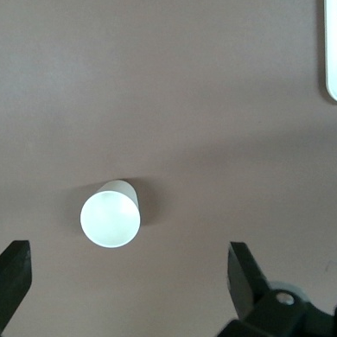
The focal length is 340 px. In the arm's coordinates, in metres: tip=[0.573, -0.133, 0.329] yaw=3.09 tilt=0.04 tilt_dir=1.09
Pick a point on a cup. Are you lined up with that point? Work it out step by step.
Cup: at (111, 214)
Where the gripper would land: (147, 146)
Error right in the image: about -0.046 m
Error up in the image: about -0.071 m
Image right, in the arm's axes = (cos(yaw), sin(yaw)) = (cos(3.09), sin(3.09)) = (-0.999, 0.052)
Image up, in the arm's axes = (-sin(yaw), cos(yaw)) = (-0.052, -0.999)
Move = error right * image right + error up * image up = -0.046 * (-0.999, 0.052) + (-0.071) * (-0.052, -0.999) = (0.050, 0.069) m
Target = tip + move = (0.573, -0.133) + (0.050, 0.069) = (0.623, -0.064) m
Length of the move = sqrt(0.050^2 + 0.069^2) = 0.085 m
Lined up (within 0.02 m)? 0.085 >= 0.02, so no
